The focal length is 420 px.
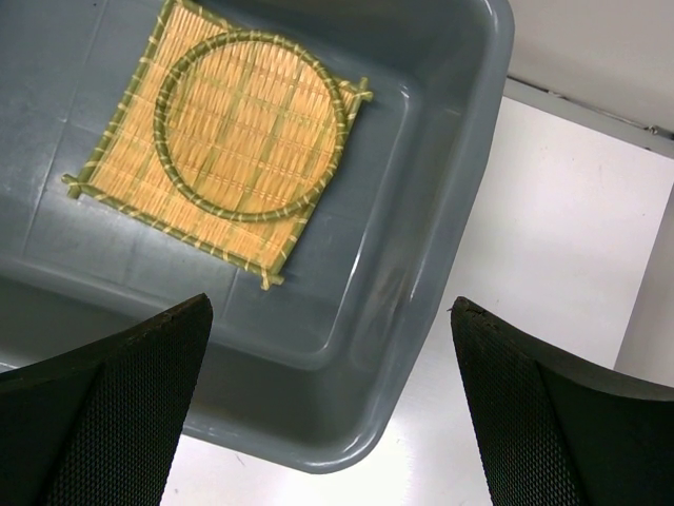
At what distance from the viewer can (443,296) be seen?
0.443 meters

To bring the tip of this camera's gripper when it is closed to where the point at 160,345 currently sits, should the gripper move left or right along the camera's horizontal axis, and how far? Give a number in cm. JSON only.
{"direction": "left", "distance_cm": 4.3}

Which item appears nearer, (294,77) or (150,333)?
(150,333)

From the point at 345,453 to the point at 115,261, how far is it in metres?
0.288

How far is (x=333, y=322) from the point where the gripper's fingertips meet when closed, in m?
0.281

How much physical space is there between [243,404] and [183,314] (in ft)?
0.718

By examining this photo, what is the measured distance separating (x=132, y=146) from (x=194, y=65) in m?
0.097

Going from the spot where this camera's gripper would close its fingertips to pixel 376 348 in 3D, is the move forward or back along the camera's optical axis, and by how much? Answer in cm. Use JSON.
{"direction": "forward", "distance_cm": 16.8}

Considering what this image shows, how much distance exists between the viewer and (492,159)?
44.3 cm

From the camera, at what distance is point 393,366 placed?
29.0cm

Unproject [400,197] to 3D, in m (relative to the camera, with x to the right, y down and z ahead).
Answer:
(0.052, -0.050, 0.394)

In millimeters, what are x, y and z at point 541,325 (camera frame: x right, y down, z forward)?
(215, 83, 452)

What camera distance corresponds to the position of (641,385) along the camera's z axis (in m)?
0.072

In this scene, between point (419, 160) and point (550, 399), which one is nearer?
point (550, 399)

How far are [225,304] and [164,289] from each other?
2.43 inches

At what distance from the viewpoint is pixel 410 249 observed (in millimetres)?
314

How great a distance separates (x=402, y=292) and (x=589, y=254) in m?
0.277

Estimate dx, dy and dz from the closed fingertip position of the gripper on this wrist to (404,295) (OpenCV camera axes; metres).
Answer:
(0.048, 0.014, 0.147)

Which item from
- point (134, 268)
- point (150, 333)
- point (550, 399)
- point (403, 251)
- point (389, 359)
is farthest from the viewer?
point (134, 268)

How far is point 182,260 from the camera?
1.343 feet

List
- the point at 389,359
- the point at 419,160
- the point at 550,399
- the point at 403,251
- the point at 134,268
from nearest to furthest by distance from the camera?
the point at 550,399 → the point at 389,359 → the point at 403,251 → the point at 419,160 → the point at 134,268

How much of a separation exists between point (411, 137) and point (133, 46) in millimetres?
286

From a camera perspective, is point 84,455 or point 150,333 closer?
point 84,455

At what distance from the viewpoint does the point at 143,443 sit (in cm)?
10.0

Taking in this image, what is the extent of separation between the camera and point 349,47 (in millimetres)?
399

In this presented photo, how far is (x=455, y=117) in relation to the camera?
313mm

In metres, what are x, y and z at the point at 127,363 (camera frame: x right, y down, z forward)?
(-0.049, 0.025, 0.092)
